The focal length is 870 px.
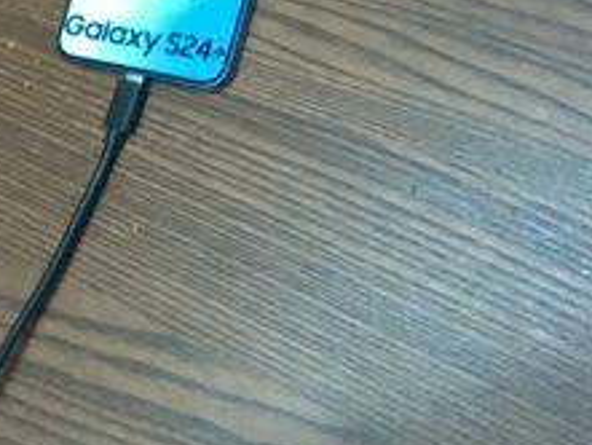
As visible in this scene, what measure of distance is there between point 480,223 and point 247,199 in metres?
0.081

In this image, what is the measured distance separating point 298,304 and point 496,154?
0.276 ft

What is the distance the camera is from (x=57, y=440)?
0.323 meters

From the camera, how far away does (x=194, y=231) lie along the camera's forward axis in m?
0.322

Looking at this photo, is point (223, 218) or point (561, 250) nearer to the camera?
point (561, 250)

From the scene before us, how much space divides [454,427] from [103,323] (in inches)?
5.08

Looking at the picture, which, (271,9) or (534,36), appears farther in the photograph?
(271,9)

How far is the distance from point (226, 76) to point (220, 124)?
1.8 cm

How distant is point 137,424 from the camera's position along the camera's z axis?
317 mm

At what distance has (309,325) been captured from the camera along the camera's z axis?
1.013 ft

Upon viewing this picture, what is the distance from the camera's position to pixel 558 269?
295mm

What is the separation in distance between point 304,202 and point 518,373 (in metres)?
0.089

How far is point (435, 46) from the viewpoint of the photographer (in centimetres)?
31.2

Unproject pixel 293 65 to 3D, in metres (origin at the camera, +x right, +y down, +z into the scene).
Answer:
(-0.002, -0.058, 0.322)

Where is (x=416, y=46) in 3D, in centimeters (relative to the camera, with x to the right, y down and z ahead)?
(4.2, -6.2, 31.4)

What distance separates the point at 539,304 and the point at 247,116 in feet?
0.389

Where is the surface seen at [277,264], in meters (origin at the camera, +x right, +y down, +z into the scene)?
(-0.008, 0.015, 0.314)

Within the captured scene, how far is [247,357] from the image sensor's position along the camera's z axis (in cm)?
31.2

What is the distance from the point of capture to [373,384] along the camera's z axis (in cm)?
30.2

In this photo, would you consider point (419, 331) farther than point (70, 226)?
No

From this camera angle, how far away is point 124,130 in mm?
328
